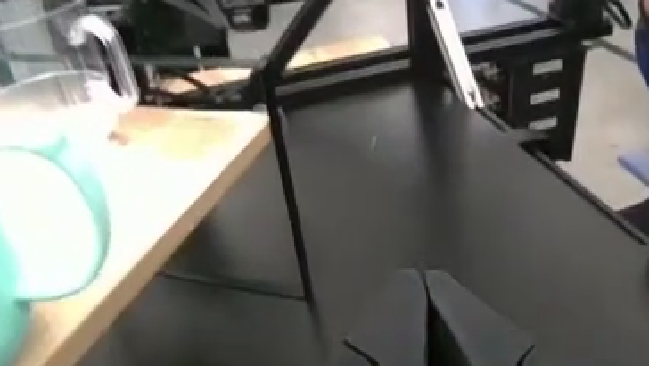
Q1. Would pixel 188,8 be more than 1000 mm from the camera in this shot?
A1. no

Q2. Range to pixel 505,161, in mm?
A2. about 528 mm

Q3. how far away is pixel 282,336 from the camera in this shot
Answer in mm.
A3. about 389 mm

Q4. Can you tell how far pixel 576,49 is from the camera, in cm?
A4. about 77.2 cm

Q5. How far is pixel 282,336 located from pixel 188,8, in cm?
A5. about 24.9 cm

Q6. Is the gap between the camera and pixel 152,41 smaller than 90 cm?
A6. yes

